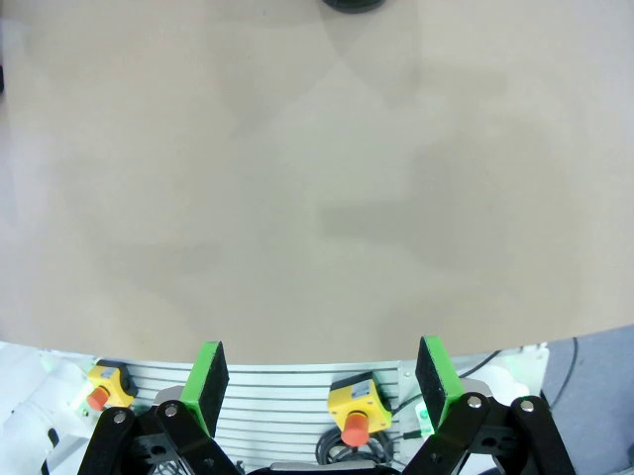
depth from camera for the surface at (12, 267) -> It's about 40.1 centimeters away.
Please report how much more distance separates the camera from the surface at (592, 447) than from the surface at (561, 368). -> The gap is 99.8 centimeters.
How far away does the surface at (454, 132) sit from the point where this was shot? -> Estimated at 26.1 centimeters.
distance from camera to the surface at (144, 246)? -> 34.3 centimeters or so.
